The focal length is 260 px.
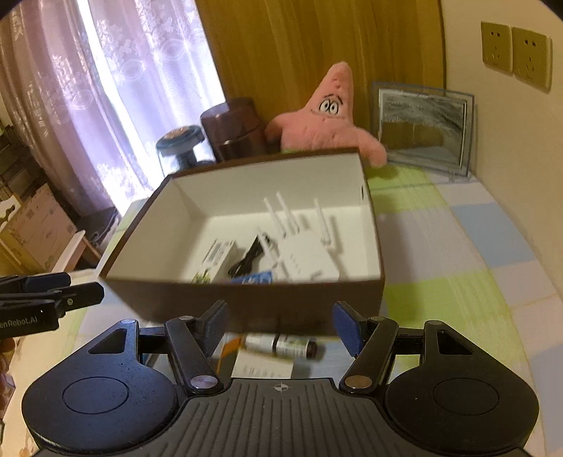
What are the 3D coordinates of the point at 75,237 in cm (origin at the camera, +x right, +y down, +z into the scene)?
(-132.7, -3.8, 132.0)

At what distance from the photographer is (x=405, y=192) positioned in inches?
17.89

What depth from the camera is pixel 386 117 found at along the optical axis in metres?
0.47

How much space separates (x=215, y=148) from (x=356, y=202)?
28.1cm

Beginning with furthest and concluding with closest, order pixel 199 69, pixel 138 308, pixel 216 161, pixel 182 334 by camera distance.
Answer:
pixel 199 69 → pixel 216 161 → pixel 138 308 → pixel 182 334

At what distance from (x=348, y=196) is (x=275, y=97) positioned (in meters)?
0.26

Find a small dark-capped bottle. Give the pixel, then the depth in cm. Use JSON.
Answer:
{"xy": [281, 343], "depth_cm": 28.5}

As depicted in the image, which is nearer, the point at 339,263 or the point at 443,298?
the point at 443,298

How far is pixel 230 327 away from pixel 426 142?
0.50 meters

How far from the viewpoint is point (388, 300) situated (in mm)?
316

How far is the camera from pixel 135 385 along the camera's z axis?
5.0cm

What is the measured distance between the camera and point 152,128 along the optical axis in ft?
4.31

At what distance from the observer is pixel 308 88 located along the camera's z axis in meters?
0.48

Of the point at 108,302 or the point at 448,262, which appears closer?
the point at 448,262

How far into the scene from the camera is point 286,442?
3.9cm

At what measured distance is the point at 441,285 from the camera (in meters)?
0.31

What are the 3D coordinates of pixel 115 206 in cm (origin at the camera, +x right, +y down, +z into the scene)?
(-122.0, -27.4, 165.9)

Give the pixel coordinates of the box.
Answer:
[365,225]

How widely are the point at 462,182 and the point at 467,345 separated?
509 millimetres
